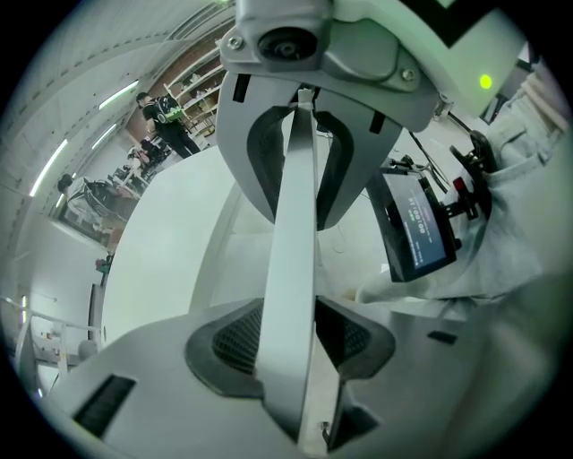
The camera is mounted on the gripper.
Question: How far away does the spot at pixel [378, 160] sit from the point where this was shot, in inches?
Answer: 2

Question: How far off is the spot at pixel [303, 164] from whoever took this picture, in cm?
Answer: 10

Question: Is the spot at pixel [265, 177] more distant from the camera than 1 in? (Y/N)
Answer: Y.

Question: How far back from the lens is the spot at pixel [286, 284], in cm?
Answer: 7

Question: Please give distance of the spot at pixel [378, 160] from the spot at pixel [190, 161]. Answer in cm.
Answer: 54

